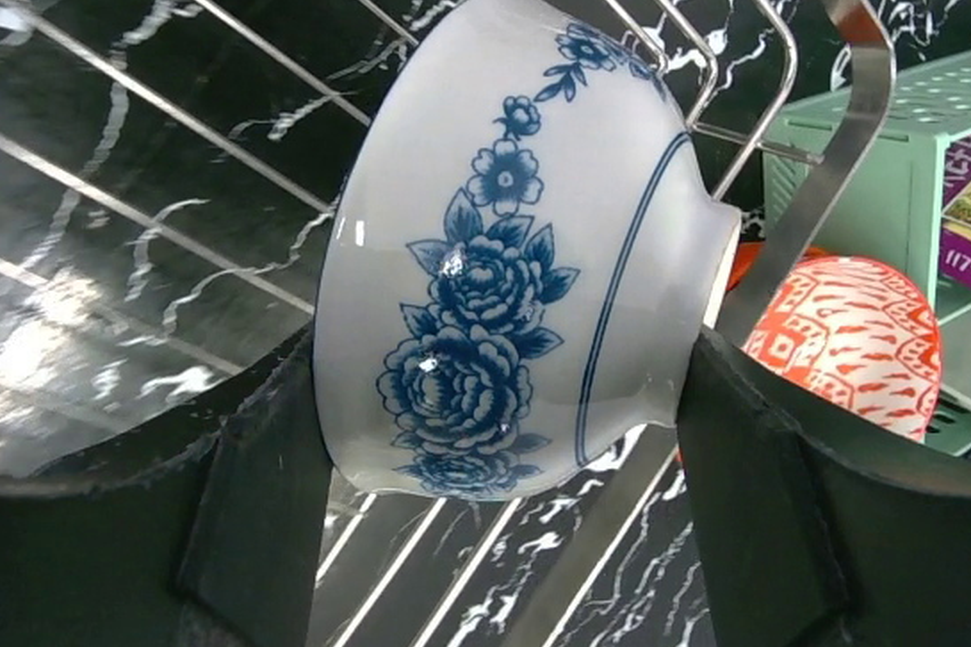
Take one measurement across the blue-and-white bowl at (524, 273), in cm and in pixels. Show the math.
True size ≈ 6.5 cm
Edge pixels: (340, 198), (694, 340)
Apparent size = √((694 - 340)² + (340 - 198)²) = 381 px
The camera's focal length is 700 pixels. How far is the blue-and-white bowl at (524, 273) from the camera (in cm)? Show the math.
Depth = focal length · true size / apparent size = 700 · 6.5 / 381 = 11.9 cm
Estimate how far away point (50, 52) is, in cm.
20.1
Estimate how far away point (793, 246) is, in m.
0.20
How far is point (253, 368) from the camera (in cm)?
11.4
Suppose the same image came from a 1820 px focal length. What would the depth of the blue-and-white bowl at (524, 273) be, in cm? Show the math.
Depth = focal length · true size / apparent size = 1820 · 6.5 / 381 = 31.0 cm
